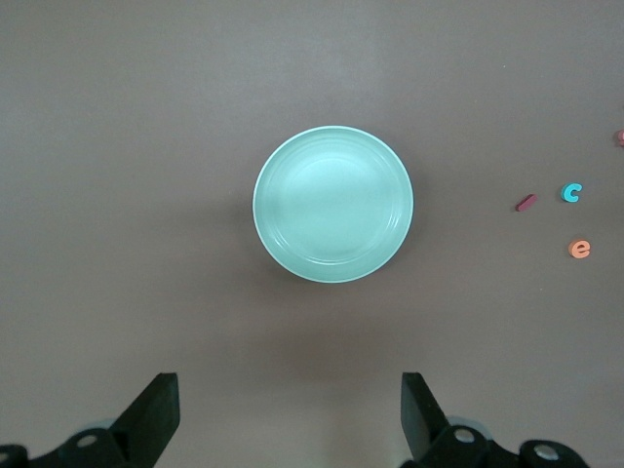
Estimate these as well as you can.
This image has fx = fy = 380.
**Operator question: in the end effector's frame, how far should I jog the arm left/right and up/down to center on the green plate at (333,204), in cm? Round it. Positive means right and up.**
(3, 8)

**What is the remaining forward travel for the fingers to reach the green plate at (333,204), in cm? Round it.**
33

